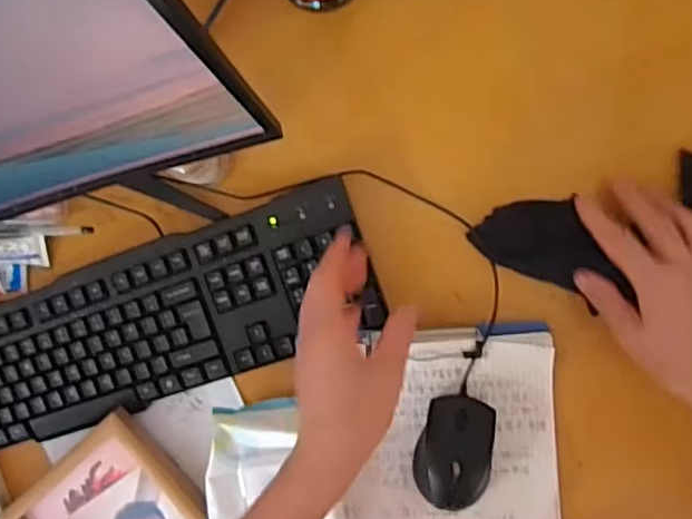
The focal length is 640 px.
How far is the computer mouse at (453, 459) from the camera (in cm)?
55.3
